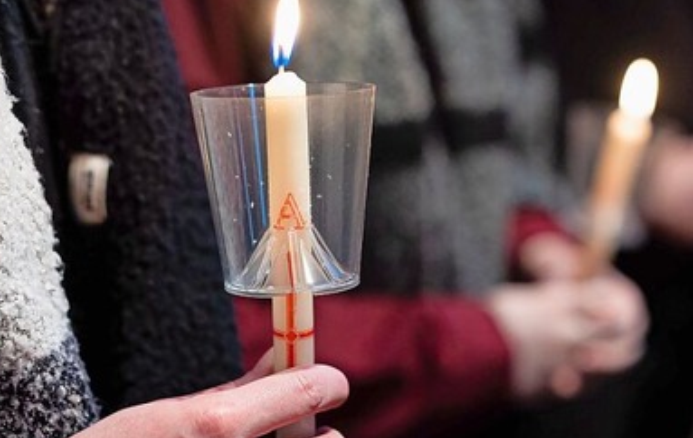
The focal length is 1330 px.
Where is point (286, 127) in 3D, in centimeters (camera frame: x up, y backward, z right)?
(2, -33, -1)

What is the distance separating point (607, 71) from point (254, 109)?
2.03 ft

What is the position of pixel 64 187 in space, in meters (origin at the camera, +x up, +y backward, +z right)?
(0.01, -0.40, -0.08)

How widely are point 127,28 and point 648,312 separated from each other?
0.69 meters

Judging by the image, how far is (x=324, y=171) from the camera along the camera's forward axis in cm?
35

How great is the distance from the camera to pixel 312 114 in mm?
341

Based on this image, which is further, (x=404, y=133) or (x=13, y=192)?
(x=404, y=133)

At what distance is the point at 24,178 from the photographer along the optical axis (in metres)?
0.37

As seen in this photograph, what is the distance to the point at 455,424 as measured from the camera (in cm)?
73

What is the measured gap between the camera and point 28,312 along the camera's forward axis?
36 cm

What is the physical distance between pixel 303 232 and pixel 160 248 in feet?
0.28

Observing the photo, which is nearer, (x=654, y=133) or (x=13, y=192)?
(x=13, y=192)

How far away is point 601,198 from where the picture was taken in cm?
77

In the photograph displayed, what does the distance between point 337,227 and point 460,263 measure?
0.37 m

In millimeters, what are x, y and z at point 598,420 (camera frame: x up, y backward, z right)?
(-154, -1003, 192)

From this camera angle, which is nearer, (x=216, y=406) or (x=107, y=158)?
(x=216, y=406)

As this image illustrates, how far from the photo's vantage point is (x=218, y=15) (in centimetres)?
52

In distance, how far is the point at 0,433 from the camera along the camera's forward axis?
0.37 m

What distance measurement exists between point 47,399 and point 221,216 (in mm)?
73

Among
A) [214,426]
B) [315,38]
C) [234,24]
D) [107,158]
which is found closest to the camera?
[214,426]

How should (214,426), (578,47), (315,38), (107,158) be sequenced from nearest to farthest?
1. (214,426)
2. (107,158)
3. (315,38)
4. (578,47)

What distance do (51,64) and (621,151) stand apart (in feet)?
1.41

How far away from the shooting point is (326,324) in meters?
0.58
